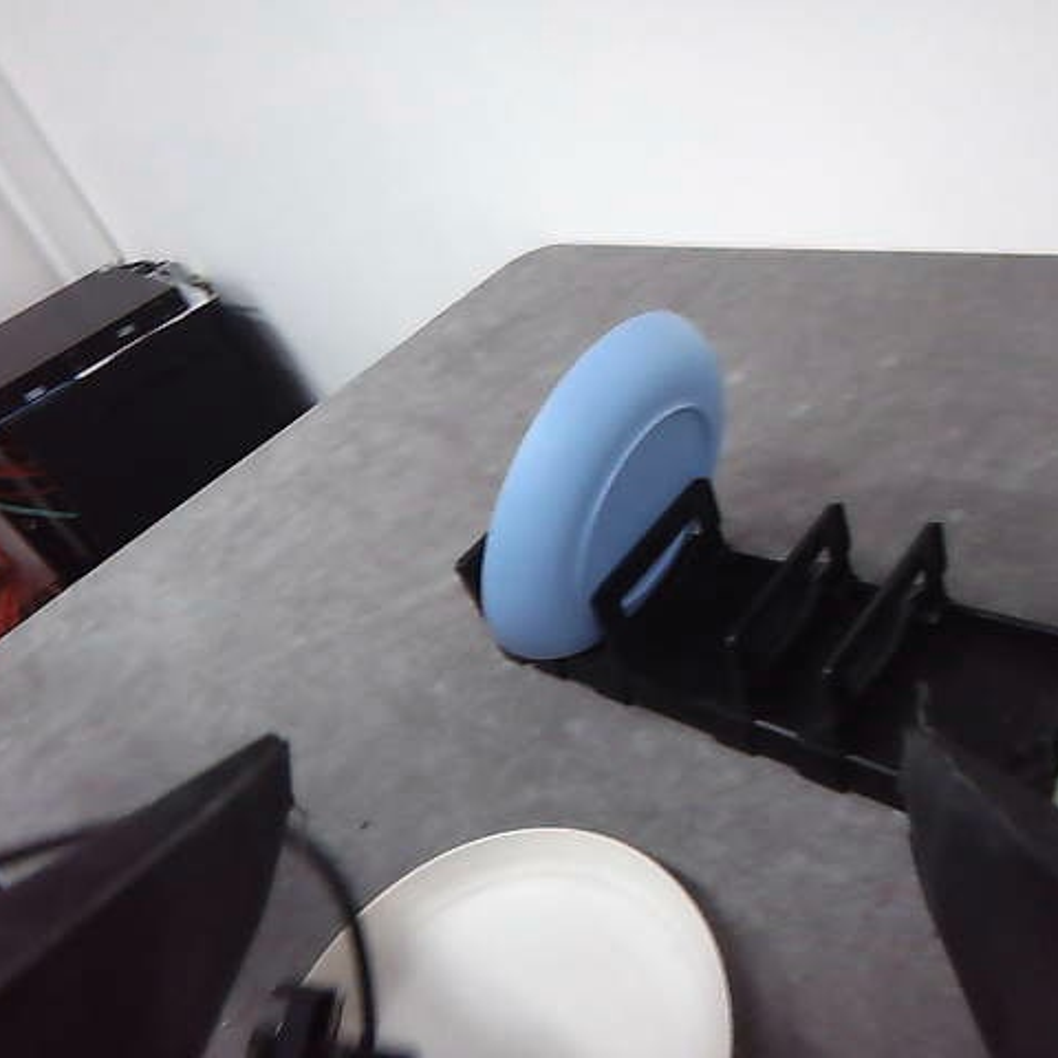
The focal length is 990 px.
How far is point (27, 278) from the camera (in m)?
2.22
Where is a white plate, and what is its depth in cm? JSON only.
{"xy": [527, 942], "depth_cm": 45.2}
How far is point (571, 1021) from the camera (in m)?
0.42
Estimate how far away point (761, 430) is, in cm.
70.9
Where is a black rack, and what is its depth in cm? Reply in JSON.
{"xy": [803, 662], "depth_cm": 51.2}
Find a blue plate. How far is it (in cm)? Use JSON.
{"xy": [627, 428], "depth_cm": 46.6}
